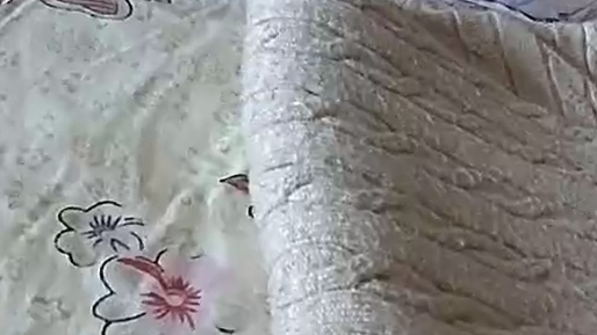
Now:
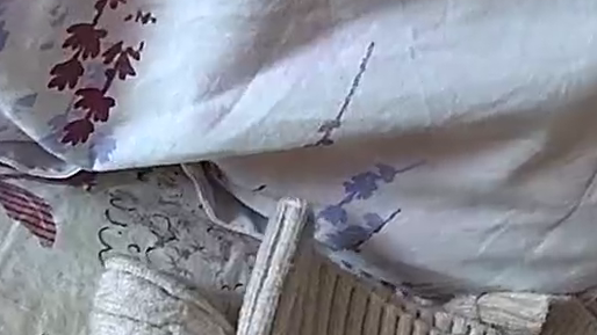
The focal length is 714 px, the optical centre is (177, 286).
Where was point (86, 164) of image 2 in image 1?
out of view
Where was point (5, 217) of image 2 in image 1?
out of view
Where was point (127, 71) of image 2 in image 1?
out of view
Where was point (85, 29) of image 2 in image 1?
out of view
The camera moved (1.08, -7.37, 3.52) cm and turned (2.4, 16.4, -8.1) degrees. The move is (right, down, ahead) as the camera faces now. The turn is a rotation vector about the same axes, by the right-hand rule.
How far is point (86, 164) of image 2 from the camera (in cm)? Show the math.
In image 1: out of view, so can't triangulate
Depth ~ 18.1 cm
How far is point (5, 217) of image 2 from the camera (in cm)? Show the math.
In image 1: out of view, so can't triangulate
Depth ~ 17.9 cm
